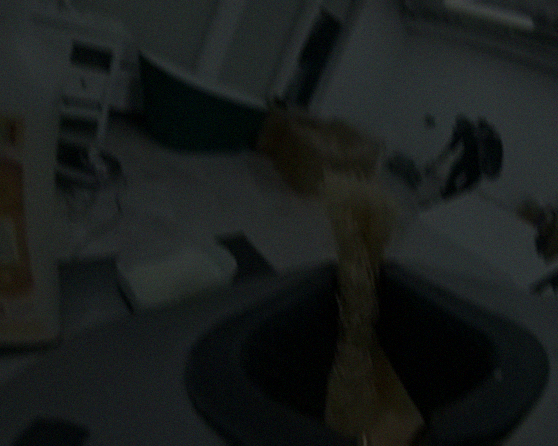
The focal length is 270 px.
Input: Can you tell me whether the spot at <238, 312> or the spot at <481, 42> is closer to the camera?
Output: spot at <238, 312>
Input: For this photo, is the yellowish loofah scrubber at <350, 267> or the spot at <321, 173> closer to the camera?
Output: yellowish loofah scrubber at <350, 267>
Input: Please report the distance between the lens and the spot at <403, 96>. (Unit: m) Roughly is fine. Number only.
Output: 4.1
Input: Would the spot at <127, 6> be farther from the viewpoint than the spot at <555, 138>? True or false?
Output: False
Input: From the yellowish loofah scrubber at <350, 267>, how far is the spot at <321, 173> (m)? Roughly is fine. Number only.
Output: 2.3
